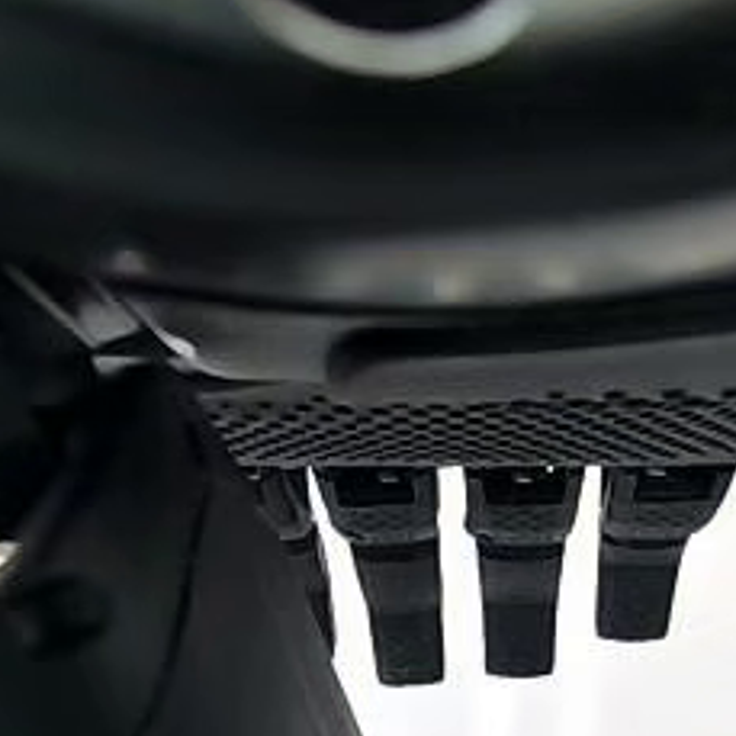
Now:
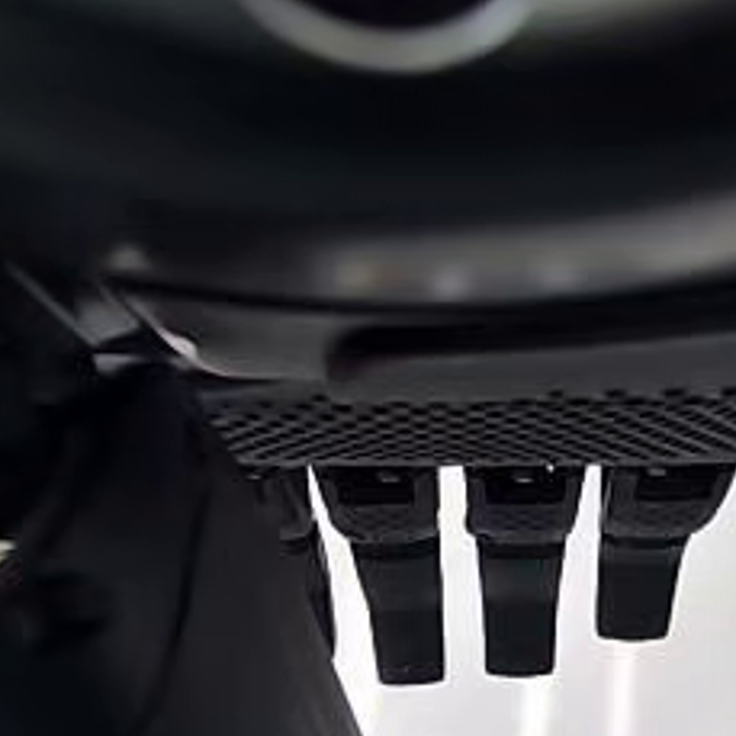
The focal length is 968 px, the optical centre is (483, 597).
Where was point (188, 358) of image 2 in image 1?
on the gripper
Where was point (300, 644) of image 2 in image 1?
on the gripper
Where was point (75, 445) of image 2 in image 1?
on the gripper
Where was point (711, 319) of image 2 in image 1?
on the gripper
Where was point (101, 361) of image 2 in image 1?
on the gripper
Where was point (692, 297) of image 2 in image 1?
on the gripper
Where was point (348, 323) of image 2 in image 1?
on the gripper
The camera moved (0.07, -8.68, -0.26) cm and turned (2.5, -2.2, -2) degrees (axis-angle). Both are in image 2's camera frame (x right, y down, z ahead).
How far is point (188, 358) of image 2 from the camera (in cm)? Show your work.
In image 1: it moves with the camera, so can't triangulate
Depth ≈ 6.3 cm
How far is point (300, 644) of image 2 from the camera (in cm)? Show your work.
In image 1: it moves with the camera, so can't triangulate
Depth ≈ 6.8 cm
